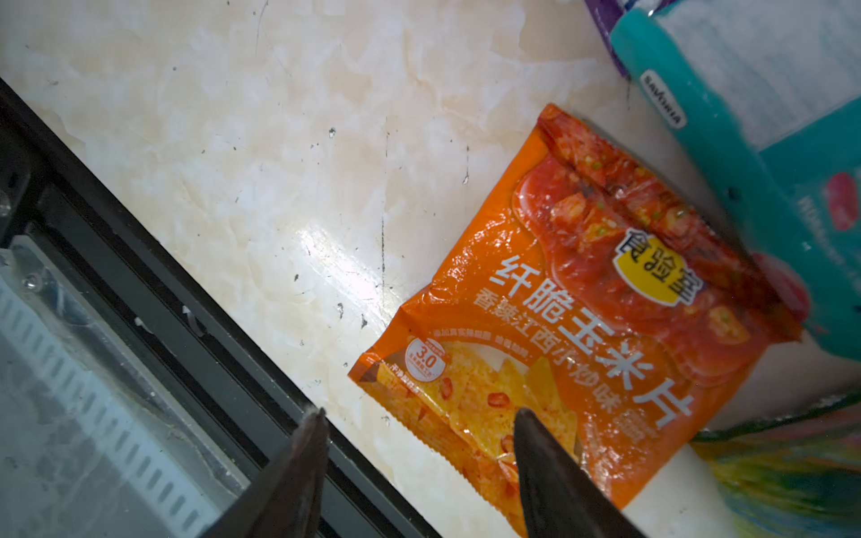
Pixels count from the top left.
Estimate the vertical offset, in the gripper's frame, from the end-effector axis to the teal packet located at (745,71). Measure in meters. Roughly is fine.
up 0.09 meters
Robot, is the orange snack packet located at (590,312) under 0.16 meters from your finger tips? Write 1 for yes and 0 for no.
1
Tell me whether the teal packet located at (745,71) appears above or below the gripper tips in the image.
above
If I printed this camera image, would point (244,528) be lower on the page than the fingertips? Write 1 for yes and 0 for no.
1
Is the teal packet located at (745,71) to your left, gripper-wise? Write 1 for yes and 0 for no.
0
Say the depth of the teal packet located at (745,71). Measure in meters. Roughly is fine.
0.10 meters
